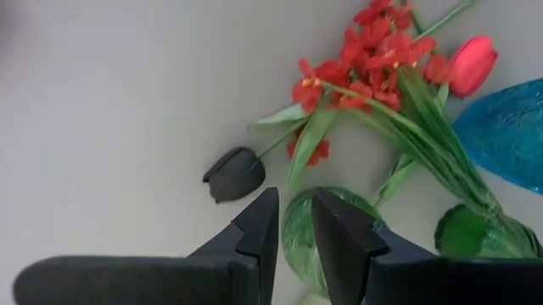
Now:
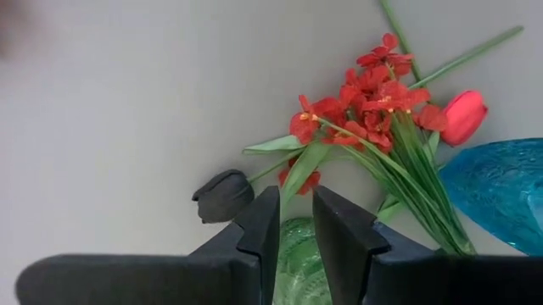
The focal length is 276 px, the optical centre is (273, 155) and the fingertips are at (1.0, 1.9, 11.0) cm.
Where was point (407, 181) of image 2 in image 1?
[419, 137]
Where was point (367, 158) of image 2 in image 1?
[376, 118]
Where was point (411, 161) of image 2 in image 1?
[422, 116]
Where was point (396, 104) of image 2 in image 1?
[401, 58]
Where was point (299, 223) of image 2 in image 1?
[311, 194]
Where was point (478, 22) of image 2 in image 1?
out of view
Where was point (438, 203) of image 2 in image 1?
[454, 156]
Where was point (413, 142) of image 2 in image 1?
[422, 97]
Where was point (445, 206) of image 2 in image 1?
[462, 158]
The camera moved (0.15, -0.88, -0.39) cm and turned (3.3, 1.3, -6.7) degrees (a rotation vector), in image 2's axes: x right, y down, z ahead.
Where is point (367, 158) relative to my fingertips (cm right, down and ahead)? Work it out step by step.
Same point in image 1: (376, 118)
Lens distortion: small
Corrected for the turn = (376, 118) rotated by (-3.3, -1.3, 6.7) degrees = (371, 146)
Shift in y = 146 - 158 = -12 px
Pixels from centre = 146 - 155 = -9 px
Depth = (focal length * move down - pixels from centre * move ahead) / shift = (276 * (-0.88) - (-9) * (-0.39)) / (-12) = (-242.88 - 3.51) / (-12) = -246.39 / (-12) = 20.5 cm
Right of the camera = (x - centre x) * depth / focal length = (367 - 273) * 20.5 / 276 = 7.0 cm
Down from the camera = (y - centre y) * depth / focal length = (158 - 155) * 20.5 / 276 = 0.2 cm
Offset = (right, down, depth) - fingertips = (7.0, 0.2, 20.5) - (1.0, 1.9, 11.0) = (6.0, -1.7, 9.5) cm
Would the fingertips close on that exact spot? no
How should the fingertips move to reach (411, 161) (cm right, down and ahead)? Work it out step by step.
Same point in image 1: (422, 116)
Lens distortion: small
Corrected for the turn = (422, 116) rotated by (-3.3, -1.3, 6.7) degrees = (416, 149)
Shift in y = 149 - 161 = -12 px
Pixels from centre = 149 - 155 = -6 px
Depth = (focal length * move down - pixels from centre * move ahead) / shift = (276 * (-0.88) - (-6) * (-0.39)) / (-12) = (-242.88 - 2.34) / (-12) = -245.22 / (-12) = 20.4 cm
Right of the camera = (x - centre x) * depth / focal length = (411 - 273) * 20.4 / 276 = 10.2 cm
Down from the camera = (y - centre y) * depth / focal length = (161 - 155) * 20.4 / 276 = 0.4 cm
Offset = (right, down, depth) - fingertips = (10.2, 0.4, 20.4) - (1.0, 1.9, 11.0) = (9.2, -1.5, 9.4) cm
Would the fingertips close on that exact spot? no
